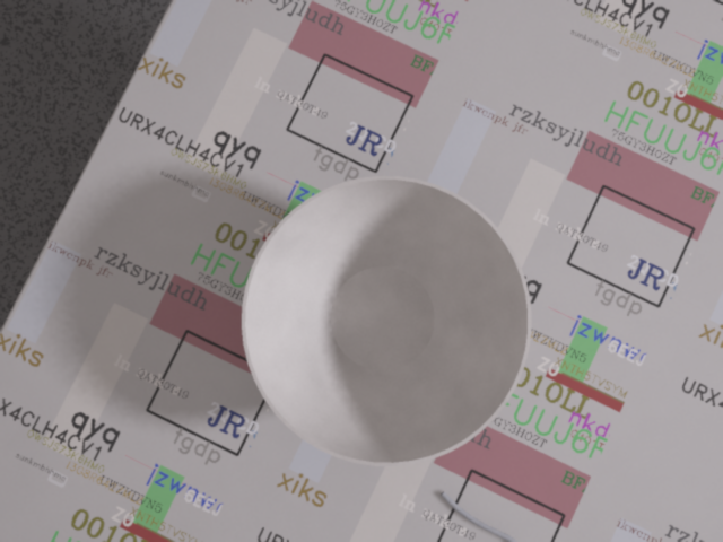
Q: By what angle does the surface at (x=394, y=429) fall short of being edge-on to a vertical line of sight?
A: 32 deg
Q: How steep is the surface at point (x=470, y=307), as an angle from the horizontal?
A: 53 deg
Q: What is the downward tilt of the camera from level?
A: 86 deg
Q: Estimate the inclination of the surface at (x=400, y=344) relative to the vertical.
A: 90 deg
